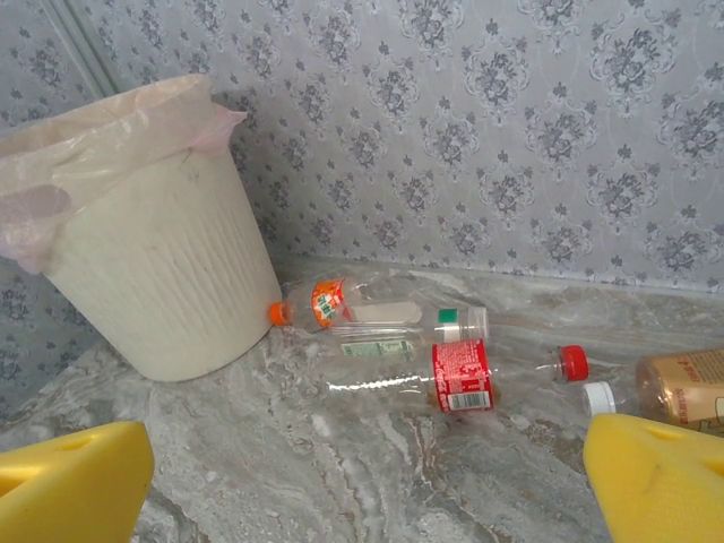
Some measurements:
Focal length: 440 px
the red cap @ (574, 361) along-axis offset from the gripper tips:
22.9 cm
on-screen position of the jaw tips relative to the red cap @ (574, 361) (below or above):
Below
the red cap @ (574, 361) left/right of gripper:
Right
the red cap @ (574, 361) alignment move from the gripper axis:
17.5 cm right; 15.1 cm down
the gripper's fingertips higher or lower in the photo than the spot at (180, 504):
Higher
